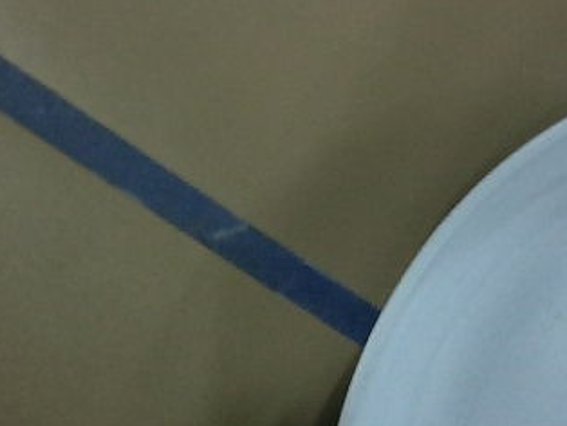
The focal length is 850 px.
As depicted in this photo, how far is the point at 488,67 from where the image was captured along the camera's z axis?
201mm

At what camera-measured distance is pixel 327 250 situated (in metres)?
0.198

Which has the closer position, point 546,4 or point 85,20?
point 85,20

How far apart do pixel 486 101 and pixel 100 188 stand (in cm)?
9.3

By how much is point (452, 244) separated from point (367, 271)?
0.021 metres

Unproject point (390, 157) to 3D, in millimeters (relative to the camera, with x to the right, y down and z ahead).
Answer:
(25, -13, 199)

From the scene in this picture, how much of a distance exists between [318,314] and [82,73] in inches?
3.00

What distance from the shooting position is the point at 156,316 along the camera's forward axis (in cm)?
19.2

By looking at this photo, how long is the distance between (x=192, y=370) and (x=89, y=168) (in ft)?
0.169

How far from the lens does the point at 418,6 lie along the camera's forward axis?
7.69 inches

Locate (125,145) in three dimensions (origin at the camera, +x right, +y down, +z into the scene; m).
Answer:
(-0.034, -0.015, 0.186)

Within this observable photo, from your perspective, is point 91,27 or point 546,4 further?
point 546,4

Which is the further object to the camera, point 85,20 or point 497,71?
point 497,71

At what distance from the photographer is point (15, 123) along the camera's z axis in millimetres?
181

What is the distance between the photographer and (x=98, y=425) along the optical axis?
19.2cm

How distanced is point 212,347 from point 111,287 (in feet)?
0.088

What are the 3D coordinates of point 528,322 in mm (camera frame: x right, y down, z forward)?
(61, 27, 206)

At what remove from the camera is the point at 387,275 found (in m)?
0.202

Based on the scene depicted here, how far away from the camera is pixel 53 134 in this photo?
183 mm

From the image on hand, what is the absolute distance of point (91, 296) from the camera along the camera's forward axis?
0.618ft
